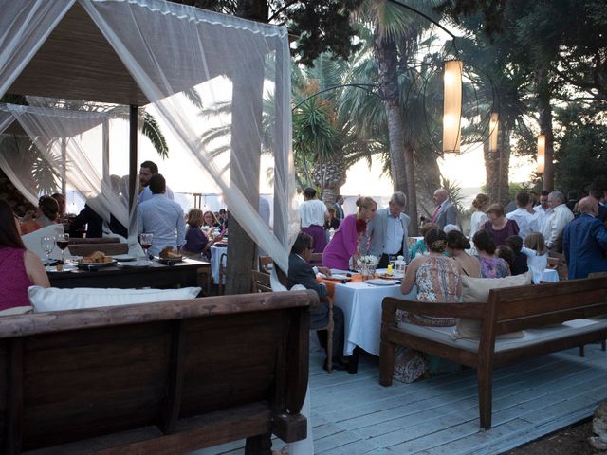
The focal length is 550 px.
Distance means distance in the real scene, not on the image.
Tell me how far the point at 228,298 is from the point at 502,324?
224 cm

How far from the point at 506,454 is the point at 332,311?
1.84m

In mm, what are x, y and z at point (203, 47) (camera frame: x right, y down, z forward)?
(-590, -1060, 3217)

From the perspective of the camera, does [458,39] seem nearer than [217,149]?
No

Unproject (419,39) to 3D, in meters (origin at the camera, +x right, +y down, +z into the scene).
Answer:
(4.29, -6.94, 20.12)

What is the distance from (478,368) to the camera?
3.75m

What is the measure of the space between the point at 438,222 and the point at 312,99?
45.8 feet

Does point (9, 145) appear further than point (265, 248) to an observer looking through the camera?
Yes

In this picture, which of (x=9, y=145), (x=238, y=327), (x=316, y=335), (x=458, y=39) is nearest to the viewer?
(x=238, y=327)

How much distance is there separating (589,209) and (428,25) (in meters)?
13.5

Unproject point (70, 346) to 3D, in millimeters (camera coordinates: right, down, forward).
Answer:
(-894, 457, 2094)

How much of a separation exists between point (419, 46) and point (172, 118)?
19013mm

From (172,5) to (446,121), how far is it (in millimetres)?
3727

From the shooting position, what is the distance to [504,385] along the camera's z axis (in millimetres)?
4574

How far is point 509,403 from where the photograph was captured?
4164mm

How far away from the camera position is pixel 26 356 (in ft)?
6.59

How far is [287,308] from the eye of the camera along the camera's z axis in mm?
2645

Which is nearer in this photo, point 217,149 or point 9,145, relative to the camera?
point 217,149

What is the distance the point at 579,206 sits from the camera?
6.43 m

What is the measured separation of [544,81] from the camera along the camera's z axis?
12.1 meters

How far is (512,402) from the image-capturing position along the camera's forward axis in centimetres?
418

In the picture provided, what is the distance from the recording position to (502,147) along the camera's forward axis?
1588 cm

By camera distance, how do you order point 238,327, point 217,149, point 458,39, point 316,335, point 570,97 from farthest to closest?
point 458,39
point 570,97
point 316,335
point 217,149
point 238,327
